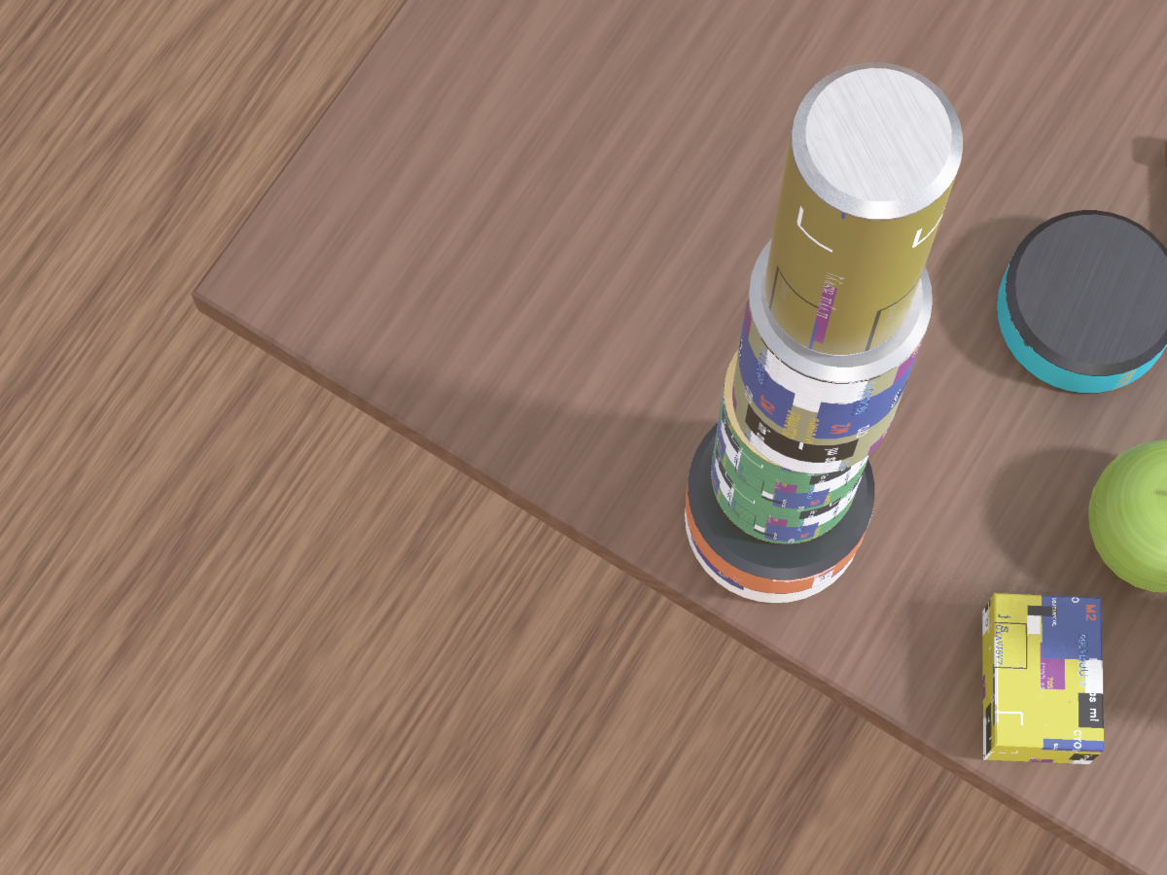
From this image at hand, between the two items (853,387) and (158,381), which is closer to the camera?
(853,387)

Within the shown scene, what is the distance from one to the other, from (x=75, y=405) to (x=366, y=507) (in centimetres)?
24.2

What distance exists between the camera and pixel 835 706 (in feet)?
6.12

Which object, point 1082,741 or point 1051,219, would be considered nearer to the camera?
point 1082,741

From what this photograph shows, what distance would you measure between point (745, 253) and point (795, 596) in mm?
180

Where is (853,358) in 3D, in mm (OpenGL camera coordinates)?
(96, 28, -889)

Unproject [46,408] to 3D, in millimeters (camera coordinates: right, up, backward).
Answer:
(-417, 22, -1937)

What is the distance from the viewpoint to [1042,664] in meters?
1.14

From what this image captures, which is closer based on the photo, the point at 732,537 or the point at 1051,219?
the point at 732,537

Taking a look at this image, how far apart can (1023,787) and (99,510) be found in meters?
0.95

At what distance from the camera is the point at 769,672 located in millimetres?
1873

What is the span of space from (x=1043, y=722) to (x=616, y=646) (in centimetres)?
77.3

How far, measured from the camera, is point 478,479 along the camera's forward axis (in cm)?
122.5

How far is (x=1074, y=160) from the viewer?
4.112ft

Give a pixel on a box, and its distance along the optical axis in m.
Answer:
[1043,679], 1.135 m

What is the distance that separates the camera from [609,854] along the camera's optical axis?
183.2 cm

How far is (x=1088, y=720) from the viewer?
1.13m

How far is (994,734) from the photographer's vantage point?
113.1cm
